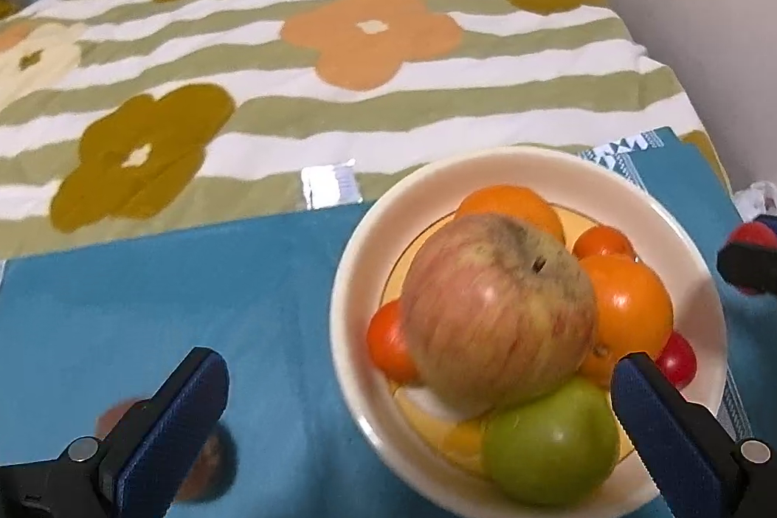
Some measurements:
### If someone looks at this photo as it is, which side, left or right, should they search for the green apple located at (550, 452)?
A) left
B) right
B) right

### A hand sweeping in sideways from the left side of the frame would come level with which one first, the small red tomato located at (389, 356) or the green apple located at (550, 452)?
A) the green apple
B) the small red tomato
B) the small red tomato

